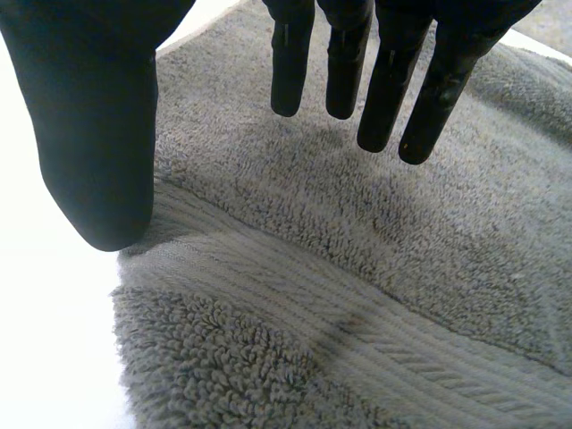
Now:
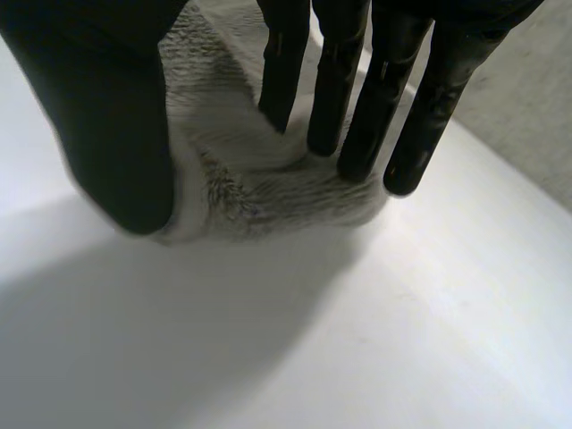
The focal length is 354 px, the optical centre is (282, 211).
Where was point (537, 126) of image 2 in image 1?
out of view
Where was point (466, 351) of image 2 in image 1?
out of view
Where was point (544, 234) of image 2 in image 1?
out of view
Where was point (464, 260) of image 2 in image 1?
out of view
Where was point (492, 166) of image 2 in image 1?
out of view
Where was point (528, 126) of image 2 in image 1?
out of view
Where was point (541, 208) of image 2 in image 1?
out of view
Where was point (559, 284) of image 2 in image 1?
out of view
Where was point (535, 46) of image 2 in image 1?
out of view
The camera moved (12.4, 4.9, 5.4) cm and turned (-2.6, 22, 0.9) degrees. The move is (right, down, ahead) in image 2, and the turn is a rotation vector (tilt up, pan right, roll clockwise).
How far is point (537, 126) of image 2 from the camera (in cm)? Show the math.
Match in image 1: out of view, so can't triangulate
Estimated depth ≈ 56.7 cm
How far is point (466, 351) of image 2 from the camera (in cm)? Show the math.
Match in image 1: out of view, so can't triangulate
Estimated depth ≈ 31.3 cm
